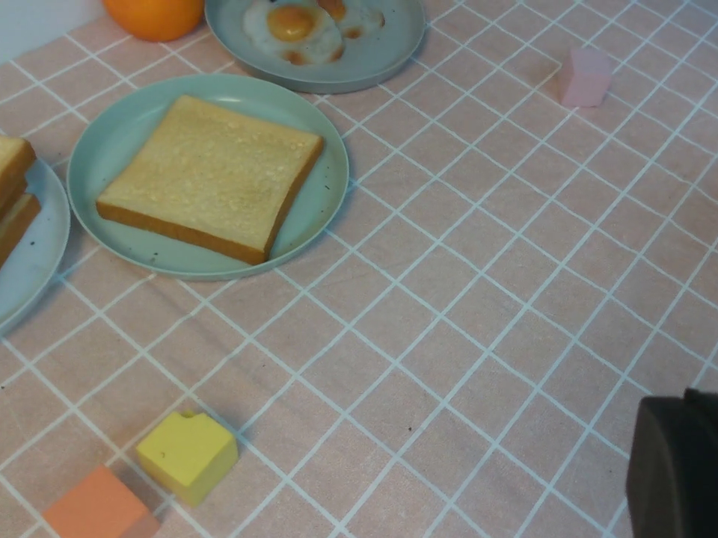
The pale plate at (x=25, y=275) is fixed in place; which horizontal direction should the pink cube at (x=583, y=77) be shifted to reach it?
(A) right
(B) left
B
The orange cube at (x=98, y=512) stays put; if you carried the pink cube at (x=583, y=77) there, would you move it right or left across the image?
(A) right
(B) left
B
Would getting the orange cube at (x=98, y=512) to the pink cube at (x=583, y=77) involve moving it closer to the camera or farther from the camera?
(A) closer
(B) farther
B
